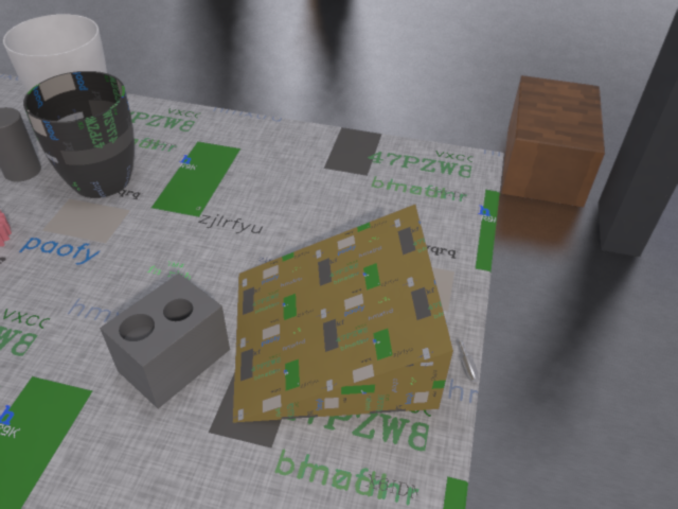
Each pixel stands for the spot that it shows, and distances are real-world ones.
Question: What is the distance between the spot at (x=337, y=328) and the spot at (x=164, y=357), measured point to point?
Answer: 134 millimetres

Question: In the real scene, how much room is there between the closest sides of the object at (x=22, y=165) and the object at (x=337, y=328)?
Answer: 280 millimetres

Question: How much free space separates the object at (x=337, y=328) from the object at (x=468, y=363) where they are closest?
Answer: 27 millimetres

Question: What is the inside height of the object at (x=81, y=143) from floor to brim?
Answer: 103 millimetres

